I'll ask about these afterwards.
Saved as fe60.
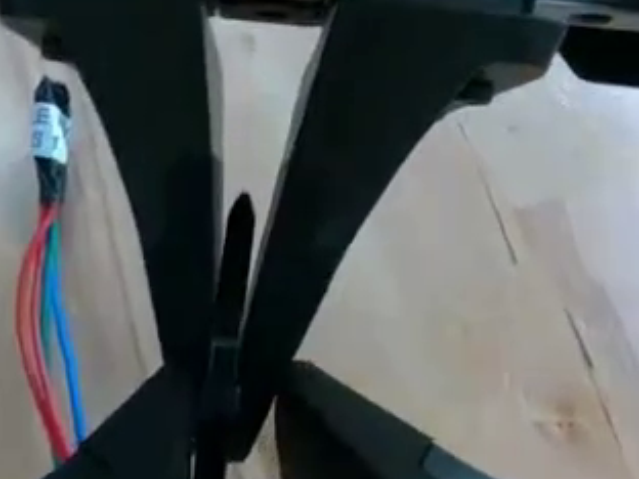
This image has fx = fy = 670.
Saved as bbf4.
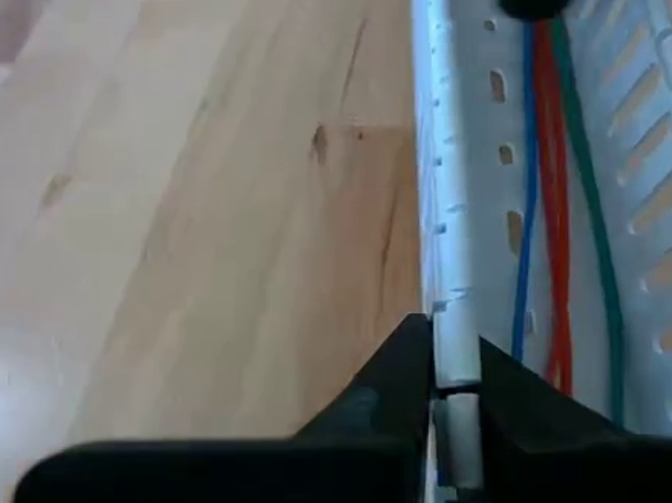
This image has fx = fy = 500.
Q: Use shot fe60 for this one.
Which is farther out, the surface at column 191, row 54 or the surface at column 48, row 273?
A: The surface at column 48, row 273 is further away.
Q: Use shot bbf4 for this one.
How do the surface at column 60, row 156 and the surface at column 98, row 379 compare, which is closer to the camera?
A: The surface at column 98, row 379, I think.
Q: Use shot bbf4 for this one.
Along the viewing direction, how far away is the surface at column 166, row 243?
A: It's about 0.178 m away.
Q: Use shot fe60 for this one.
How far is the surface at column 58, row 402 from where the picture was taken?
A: Roughly 0.163 m.
